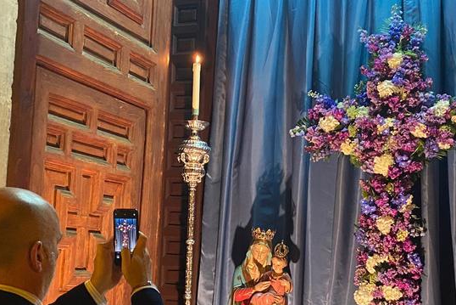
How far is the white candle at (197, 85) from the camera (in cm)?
285.9
